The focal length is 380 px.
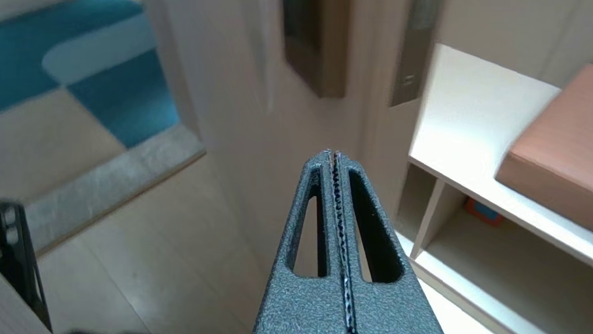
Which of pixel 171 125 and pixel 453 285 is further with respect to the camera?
pixel 171 125

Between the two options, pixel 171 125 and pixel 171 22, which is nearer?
pixel 171 22

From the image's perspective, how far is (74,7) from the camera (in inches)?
101.21

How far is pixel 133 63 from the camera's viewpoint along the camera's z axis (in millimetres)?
2020

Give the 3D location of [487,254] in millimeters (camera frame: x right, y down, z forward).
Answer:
(538, 247, 1048)

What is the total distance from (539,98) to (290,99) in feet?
2.668

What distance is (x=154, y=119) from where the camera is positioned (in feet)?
5.489

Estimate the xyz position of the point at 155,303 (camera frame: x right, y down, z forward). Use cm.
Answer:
(-41.4, 40.0, 107.7)

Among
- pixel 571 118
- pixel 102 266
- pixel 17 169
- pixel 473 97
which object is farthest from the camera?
pixel 17 169

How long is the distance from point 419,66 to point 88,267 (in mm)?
1235

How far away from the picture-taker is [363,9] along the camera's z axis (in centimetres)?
23.6

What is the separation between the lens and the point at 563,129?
0.753 meters

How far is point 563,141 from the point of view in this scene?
73.0cm

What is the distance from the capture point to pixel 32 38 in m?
2.278

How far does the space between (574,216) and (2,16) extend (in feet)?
10.688

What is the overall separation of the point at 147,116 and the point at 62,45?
0.993 metres

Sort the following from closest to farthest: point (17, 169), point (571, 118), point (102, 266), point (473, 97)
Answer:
point (571, 118)
point (473, 97)
point (102, 266)
point (17, 169)

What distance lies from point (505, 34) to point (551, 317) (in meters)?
0.752

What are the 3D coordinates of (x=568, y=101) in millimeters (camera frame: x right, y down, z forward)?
(582, -139, 809)

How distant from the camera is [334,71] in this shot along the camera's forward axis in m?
0.269

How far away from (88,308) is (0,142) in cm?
100.4

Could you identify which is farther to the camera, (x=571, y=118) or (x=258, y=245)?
(x=258, y=245)

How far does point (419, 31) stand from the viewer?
24.2 cm
